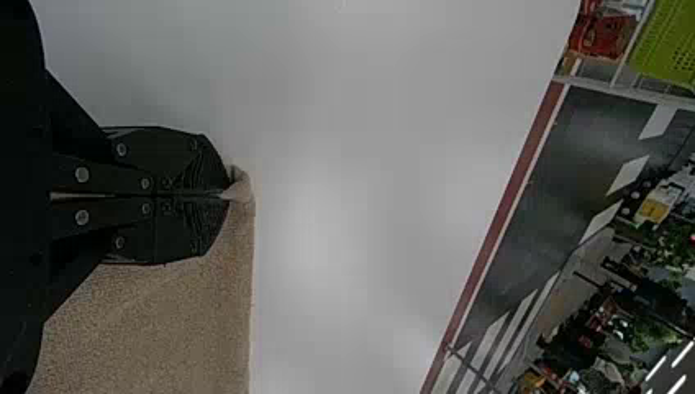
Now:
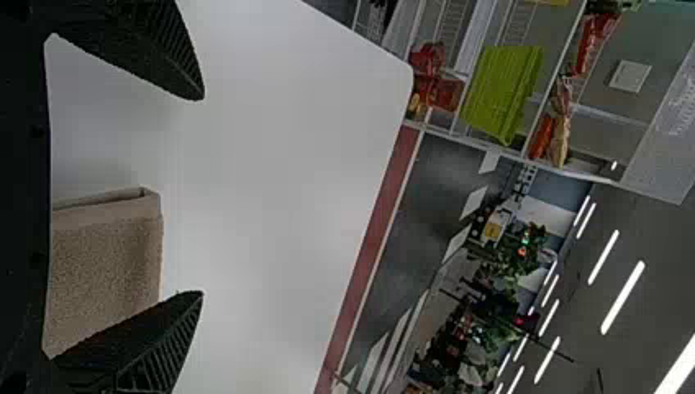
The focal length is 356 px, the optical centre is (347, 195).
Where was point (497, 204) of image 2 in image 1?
[662, 177]
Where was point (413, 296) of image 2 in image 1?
[541, 277]
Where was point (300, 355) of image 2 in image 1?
[416, 334]
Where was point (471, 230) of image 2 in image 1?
[621, 208]
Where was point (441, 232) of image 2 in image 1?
[581, 208]
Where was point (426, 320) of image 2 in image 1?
[555, 305]
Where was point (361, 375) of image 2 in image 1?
[476, 351]
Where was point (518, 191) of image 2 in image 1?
[694, 161]
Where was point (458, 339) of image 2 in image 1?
[593, 330]
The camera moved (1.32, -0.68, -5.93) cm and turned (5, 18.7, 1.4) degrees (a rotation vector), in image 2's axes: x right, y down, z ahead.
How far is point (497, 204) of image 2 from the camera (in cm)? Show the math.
Same point in image 1: (662, 177)
Lens distortion: small
With the camera's turn undone = (662, 177) rotated by (-5, -18.7, -1.4) degrees = (496, 204)
Disparity in x = 496 - 497 = -1 px, too small to triangulate
Estimated depth ≈ 963.1 cm
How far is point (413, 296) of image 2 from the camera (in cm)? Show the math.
Same point in image 1: (541, 277)
Lens distortion: small
With the camera's turn undone = (541, 277) rotated by (-5, -18.7, -1.4) degrees = (414, 297)
Disparity in x = 414 - 413 = 1 px, too small to triangulate
Estimated depth ≈ 542.7 cm
